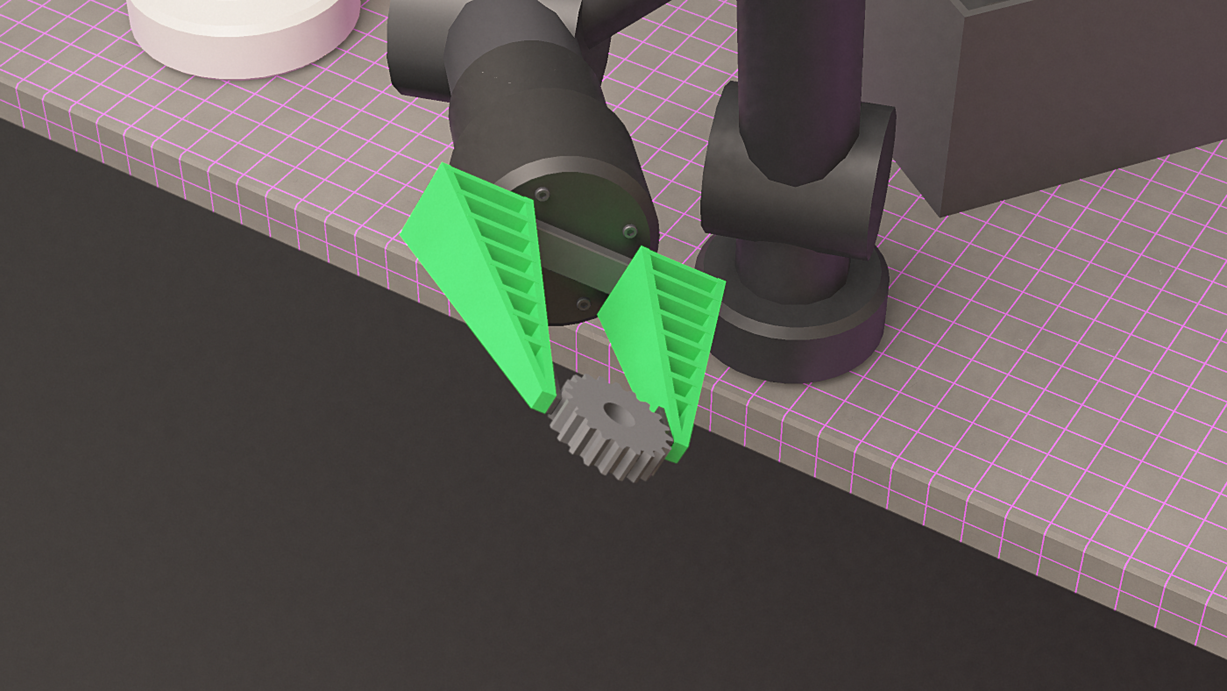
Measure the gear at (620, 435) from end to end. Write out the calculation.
True span ≈ 3.6 cm
Endpoints: (561, 396), (661, 462)
Span in pixels = √((661 - 561)² + (462 - 396)²) = 120 px
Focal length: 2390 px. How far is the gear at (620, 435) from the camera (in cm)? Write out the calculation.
Distance = focal length · true span / span in pixels = 2390 · 3.6 / 120 = 71.7 cm
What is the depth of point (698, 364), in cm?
76.7
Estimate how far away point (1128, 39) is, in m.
1.145
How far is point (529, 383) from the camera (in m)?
0.714
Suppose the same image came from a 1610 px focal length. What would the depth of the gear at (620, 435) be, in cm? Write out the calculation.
Distance = focal length · true span / span in pixels = 1610 · 3.6 / 120 = 48.3 cm
